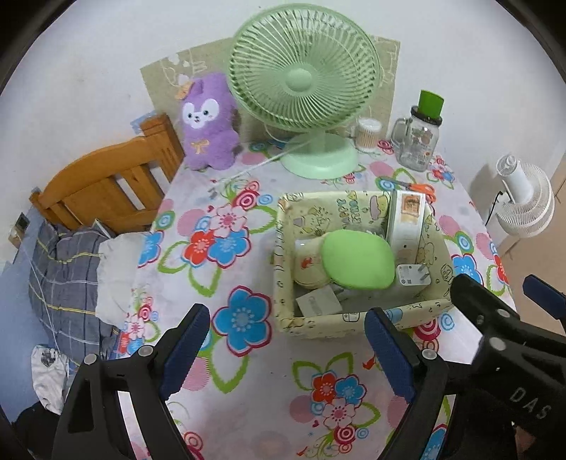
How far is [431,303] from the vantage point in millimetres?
170

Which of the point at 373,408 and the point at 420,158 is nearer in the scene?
the point at 373,408

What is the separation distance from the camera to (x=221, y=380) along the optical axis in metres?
0.233

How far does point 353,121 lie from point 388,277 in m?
0.419

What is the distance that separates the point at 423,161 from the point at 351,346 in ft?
1.330

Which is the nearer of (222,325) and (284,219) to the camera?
(284,219)

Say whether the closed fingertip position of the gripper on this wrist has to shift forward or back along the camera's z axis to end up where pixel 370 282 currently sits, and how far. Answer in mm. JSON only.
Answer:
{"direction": "forward", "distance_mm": 93}

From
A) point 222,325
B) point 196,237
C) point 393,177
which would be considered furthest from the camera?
point 393,177

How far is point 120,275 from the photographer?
1.275 feet

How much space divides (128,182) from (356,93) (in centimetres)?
68.3

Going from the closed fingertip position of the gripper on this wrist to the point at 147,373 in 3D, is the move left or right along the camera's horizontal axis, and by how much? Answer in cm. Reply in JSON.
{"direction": "left", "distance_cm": 4.9}

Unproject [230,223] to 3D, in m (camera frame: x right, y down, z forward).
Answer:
(-0.096, -0.042, 0.369)

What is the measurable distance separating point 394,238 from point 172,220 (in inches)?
15.26

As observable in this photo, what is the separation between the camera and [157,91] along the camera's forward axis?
0.356 meters

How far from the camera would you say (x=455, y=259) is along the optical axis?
0.290m

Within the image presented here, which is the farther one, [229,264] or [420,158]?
[420,158]

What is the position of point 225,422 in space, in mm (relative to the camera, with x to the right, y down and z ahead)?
(-76, 220, 201)

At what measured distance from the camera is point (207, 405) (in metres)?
0.213

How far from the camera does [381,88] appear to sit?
0.374 metres

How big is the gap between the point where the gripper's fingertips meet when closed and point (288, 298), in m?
0.071

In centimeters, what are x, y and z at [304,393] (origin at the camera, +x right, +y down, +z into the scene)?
(2.2, 17.6, 21.9)

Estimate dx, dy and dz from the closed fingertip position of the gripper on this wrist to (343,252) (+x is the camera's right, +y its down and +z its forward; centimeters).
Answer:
(6.5, -2.9, 10.9)

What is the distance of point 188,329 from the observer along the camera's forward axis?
0.086m

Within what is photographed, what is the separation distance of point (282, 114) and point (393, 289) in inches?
11.04

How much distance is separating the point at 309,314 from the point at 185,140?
0.432 m

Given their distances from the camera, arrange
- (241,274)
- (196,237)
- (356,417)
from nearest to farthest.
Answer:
1. (356,417)
2. (241,274)
3. (196,237)

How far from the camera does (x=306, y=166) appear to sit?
41.2 centimetres
